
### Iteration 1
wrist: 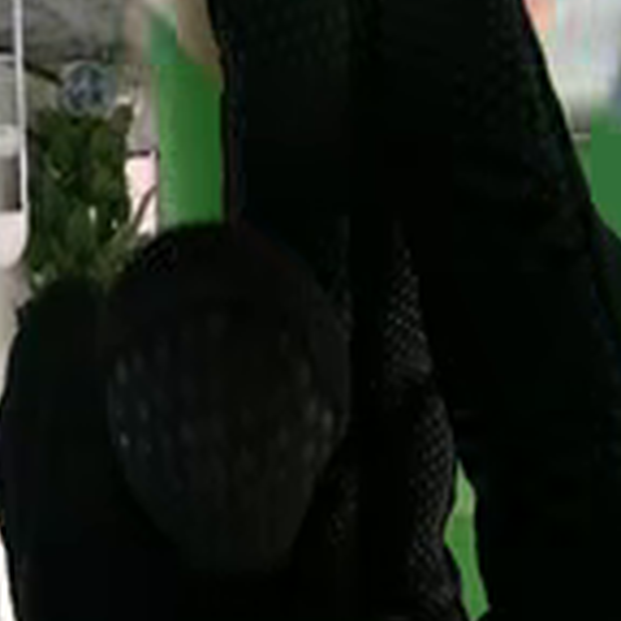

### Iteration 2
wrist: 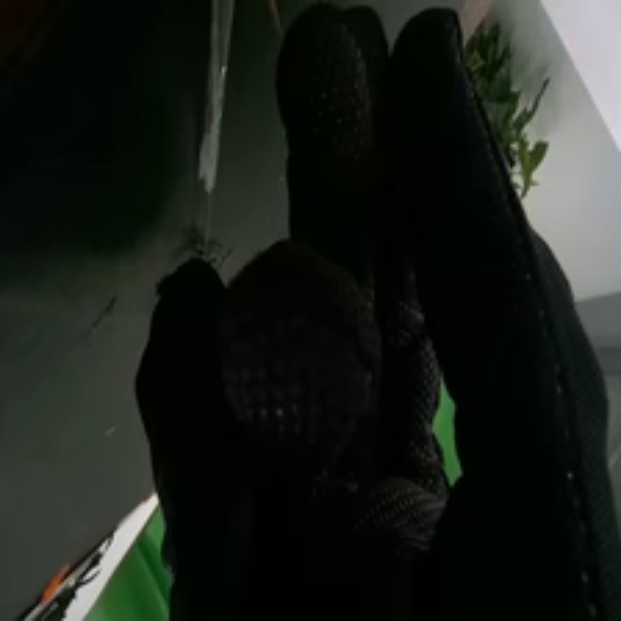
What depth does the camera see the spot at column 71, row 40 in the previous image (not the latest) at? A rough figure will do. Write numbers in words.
Two hundred forty-eight centimetres.
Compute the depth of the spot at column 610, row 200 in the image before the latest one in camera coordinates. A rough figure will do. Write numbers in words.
One hundred twenty-three centimetres.
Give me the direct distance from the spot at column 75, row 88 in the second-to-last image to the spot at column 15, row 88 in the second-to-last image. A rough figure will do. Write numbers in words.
Thirty-eight centimetres.
